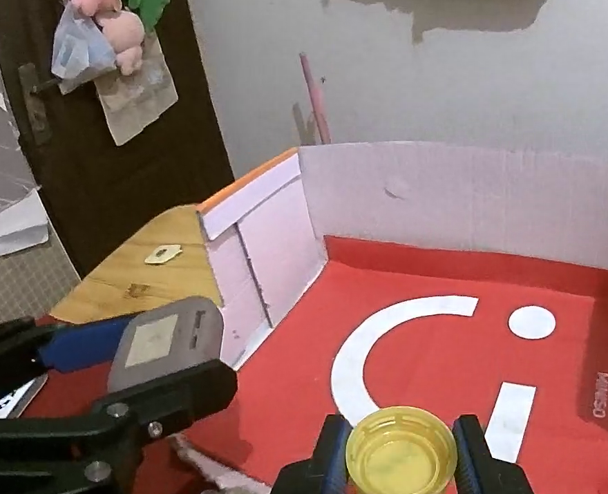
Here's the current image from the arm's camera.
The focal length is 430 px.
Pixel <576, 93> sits 97.6 centimetres from the camera.
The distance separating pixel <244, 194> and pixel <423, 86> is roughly 112.1 centimetres.
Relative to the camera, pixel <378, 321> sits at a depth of 29.5 centimetres.
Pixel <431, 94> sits 122.9 centimetres from the camera.
